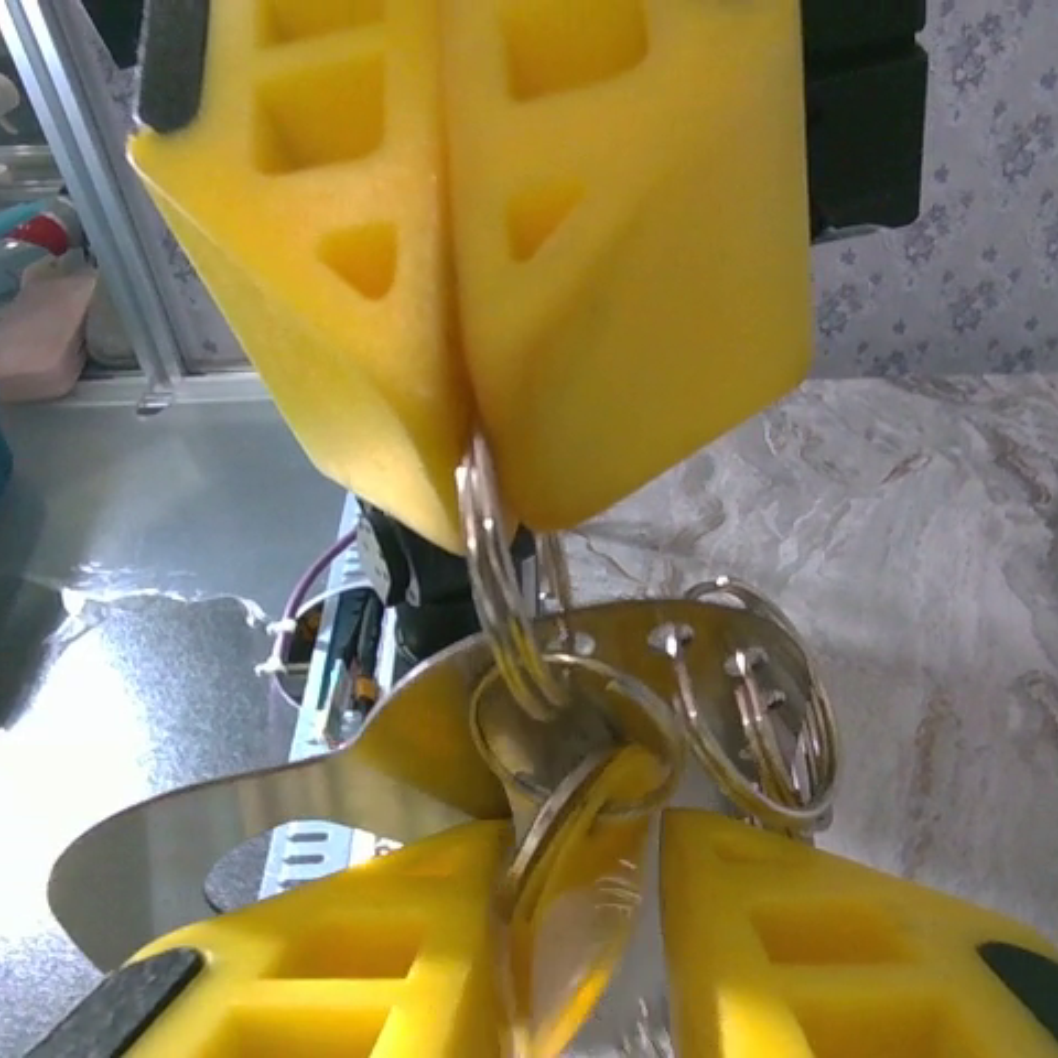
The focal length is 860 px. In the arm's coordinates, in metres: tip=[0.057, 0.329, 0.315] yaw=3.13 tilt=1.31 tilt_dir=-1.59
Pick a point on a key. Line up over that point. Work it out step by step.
Key: pixel (600, 929)
Where the gripper would land: (590, 855)
Offset right in the picture: about 0.001 m
Offset up in the picture: about -0.005 m
Picture right, in the arm's axes = (cos(yaw), sin(yaw)) = (cos(3.13), sin(3.13)) = (-1.000, 0.012)
Picture up, in the arm's axes = (-sin(yaw), cos(yaw)) = (-0.012, -1.000)
Move = offset right * picture right + offset up * picture up = 0.001 * (-1.000, 0.012) + (-0.005) * (-0.012, -1.000) = (-0.001, 0.005) m
Goal = tip + move = (0.057, 0.329) + (-0.001, 0.005) = (0.056, 0.334) m
Distance to move = sqrt((-0.001)^2 + 0.005^2) = 0.005 m
Lined up before moving (within 0.02 m)? 0.005 < 0.02, so yes
